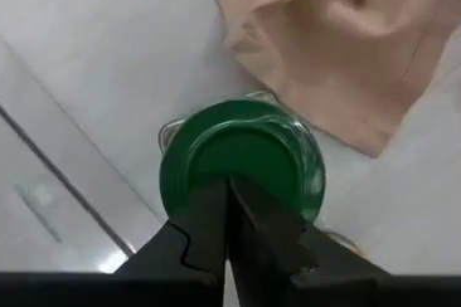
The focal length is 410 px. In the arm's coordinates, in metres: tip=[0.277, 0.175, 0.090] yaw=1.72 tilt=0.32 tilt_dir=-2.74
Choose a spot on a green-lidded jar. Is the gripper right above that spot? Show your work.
Green-lidded jar: at (262, 149)
Spot straight below the gripper: (229, 151)
Error right in the picture ≈ 0.009 m
Error up in the picture ≈ 0.012 m
Picture right, in the arm's axes = (cos(yaw), sin(yaw)) = (cos(1.72), sin(1.72)) = (-0.149, 0.989)
Picture up, in the arm's axes = (-sin(yaw), cos(yaw)) = (-0.989, -0.149)
Move = error right · picture right + error up · picture up = 0.009 · (-0.149, 0.989) + 0.012 · (-0.989, -0.149) = (-0.013, 0.007) m
Goal = tip + move = (0.277, 0.175) + (-0.013, 0.007) = (0.264, 0.182) m
Length of the move = √((-0.013)² + 0.007²) = 0.015 m
Lined up (within 0.02 m)? 0.015 < 0.02, so yes
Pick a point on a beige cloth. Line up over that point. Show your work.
Beige cloth: at (389, 5)
Spot straight below the gripper: (229, 151)
Error right in the picture ≈ 0.067 m
Error up in the picture ≈ 0.065 m
Picture right, in the arm's axes = (cos(yaw), sin(yaw)) = (cos(1.72), sin(1.72)) = (-0.149, 0.989)
Picture up, in the arm's axes = (-sin(yaw), cos(yaw)) = (-0.989, -0.149)
Move = error right · picture right + error up · picture up = 0.067 · (-0.149, 0.989) + 0.065 · (-0.989, -0.149) = (-0.074, 0.057) m
Goal = tip + move = (0.277, 0.175) + (-0.074, 0.057) = (0.203, 0.232) m
Length of the move = √((-0.074)² + 0.057²) = 0.093 m
Already lined up (within 0.02 m)? 0.093 ≥ 0.02, so no
